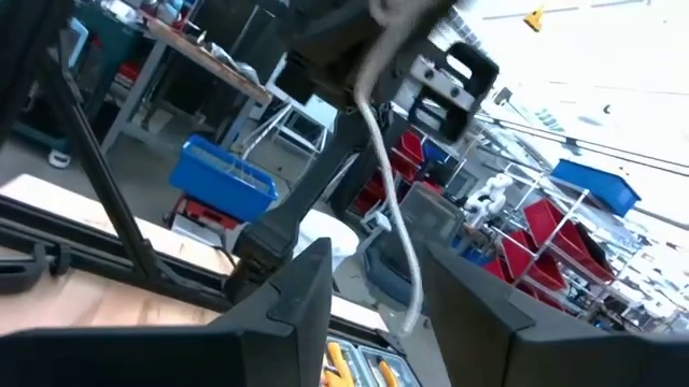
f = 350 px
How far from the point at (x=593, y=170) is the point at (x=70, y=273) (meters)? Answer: Approximately 3.24 meters.
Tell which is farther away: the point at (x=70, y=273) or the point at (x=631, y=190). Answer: The point at (x=631, y=190).
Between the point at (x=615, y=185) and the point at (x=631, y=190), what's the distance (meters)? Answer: Approximately 0.16 meters.
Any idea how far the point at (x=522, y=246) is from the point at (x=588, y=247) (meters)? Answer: Approximately 0.68 meters.
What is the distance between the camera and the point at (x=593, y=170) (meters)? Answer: Approximately 2.71 meters.
